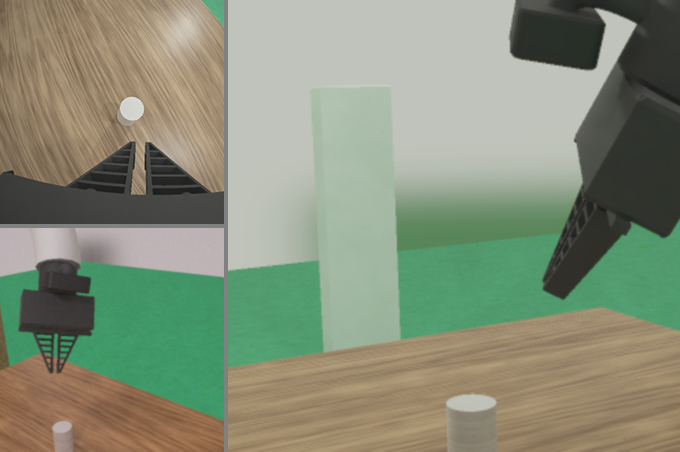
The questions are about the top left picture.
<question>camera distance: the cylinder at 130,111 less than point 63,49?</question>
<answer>yep</answer>
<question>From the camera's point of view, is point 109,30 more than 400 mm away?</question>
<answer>nope</answer>
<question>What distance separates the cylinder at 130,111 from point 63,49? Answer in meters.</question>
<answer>I'd say 0.16 m.</answer>
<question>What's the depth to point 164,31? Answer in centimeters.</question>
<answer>That's 28 cm.</answer>
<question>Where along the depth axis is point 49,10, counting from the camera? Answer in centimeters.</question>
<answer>28 cm from the camera.</answer>
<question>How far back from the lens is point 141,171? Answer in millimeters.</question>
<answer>About 225 mm.</answer>
